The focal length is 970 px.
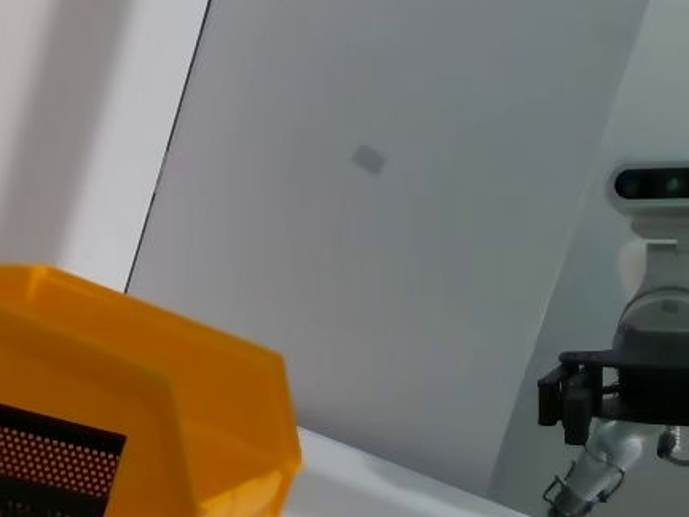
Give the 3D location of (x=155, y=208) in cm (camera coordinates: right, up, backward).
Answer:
(-18.8, 5.0, -97.3)

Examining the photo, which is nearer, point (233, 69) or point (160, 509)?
point (160, 509)

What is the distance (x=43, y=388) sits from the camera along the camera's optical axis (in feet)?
1.63

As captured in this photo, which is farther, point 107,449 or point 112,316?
point 112,316

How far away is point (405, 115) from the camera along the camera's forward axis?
91.9 centimetres

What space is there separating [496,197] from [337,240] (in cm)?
15.8

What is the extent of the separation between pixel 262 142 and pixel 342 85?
96 mm

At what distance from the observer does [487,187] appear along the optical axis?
0.91 m

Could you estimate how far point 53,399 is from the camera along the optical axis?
496mm

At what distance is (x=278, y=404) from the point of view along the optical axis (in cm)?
59.3

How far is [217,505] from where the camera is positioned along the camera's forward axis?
1.619 feet

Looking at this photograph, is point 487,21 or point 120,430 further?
point 487,21

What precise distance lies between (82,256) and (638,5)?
54.6 cm

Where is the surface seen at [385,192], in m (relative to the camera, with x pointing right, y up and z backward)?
(0.039, 0.063, -0.926)

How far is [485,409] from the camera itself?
91.7 cm

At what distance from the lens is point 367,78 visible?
3.033 ft

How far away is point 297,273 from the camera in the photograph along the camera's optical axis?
0.95 m

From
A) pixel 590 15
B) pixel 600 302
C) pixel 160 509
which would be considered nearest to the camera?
pixel 160 509

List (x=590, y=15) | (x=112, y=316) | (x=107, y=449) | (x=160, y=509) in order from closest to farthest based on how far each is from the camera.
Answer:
(x=107, y=449) < (x=160, y=509) < (x=112, y=316) < (x=590, y=15)

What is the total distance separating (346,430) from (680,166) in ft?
1.65

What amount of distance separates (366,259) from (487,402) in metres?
0.18

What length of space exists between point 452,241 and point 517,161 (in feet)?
0.31

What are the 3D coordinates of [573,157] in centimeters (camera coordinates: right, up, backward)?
(20.9, 9.3, -88.9)
